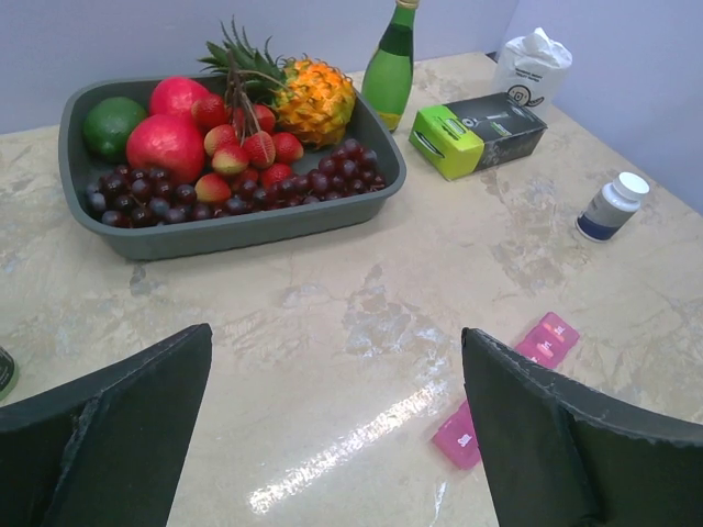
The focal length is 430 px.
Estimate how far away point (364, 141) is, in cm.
56.5
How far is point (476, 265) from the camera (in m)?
0.510
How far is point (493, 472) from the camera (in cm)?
11.3
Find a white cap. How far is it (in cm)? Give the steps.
Location: (628, 186)
Edges: (618, 175), (643, 197)
Span in the image = √((643 − 618)² + (197 − 175)²) = 33 px
Physical span ≈ 3.9 cm
Distance from the camera = focal length × physical span / span in the image = 430 × 3.9 / 33 = 50.8 cm
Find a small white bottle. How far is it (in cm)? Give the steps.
Location: (616, 203)
Edges: (598, 193), (626, 220)
Span in the image = √((626 − 598)² + (220 − 193)²) = 39 px
Physical span ≈ 4.8 cm
Distance from the camera = focal length × physical span / span in the image = 430 × 4.8 / 39 = 52.9 cm
